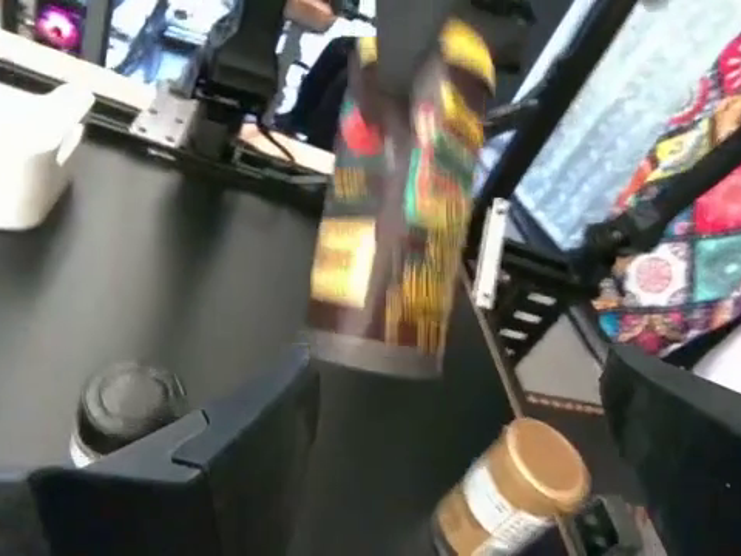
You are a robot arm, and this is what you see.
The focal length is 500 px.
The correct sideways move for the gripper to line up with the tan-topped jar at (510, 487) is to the right.
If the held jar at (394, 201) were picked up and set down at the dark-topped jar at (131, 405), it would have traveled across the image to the left.
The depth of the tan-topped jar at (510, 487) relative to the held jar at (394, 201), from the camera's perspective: farther.
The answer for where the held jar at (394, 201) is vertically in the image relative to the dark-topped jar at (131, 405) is up.
